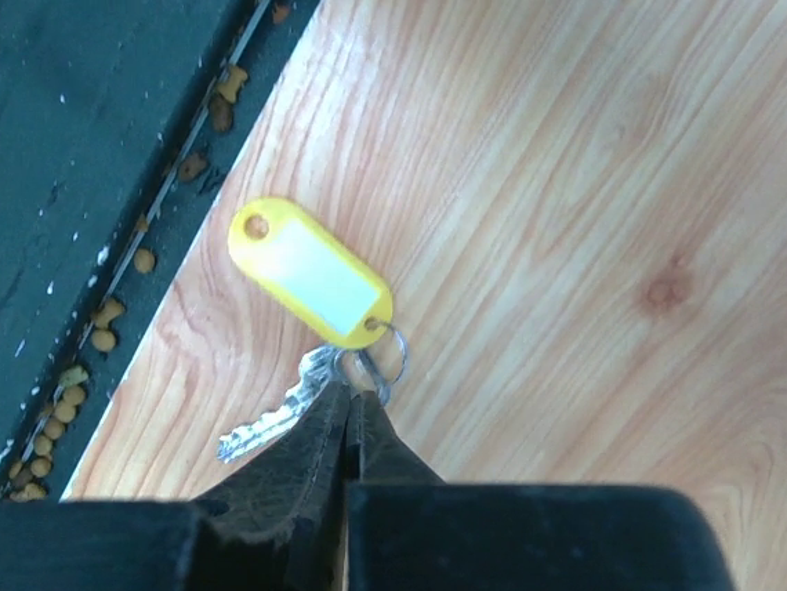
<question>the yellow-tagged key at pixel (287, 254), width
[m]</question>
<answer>0.022 m</answer>
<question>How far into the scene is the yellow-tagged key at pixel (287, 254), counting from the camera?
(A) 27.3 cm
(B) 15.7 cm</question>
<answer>B</answer>
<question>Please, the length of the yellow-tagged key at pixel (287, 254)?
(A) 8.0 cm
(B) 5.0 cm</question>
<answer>B</answer>
